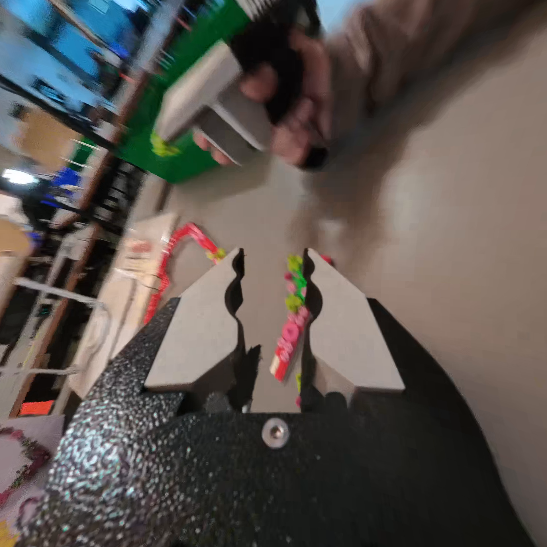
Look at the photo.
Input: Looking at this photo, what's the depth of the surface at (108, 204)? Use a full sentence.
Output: The range from the camera to the surface at (108, 204) is 3.75 m.
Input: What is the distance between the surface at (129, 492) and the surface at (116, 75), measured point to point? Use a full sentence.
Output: The segment joining the surface at (129, 492) and the surface at (116, 75) has a length of 6.57 m.
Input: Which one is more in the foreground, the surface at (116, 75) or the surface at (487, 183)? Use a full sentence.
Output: Out of the surface at (116, 75) and the surface at (487, 183), closest to the camera is the surface at (487, 183).
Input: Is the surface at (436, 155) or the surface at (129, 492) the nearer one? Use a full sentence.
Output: From the camera's viewpoint, the closer of the surface at (436, 155) and the surface at (129, 492) is the surface at (129, 492).
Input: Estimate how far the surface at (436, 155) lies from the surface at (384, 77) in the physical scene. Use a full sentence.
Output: The distance of the surface at (384, 77) from the surface at (436, 155) is about 0.08 m.
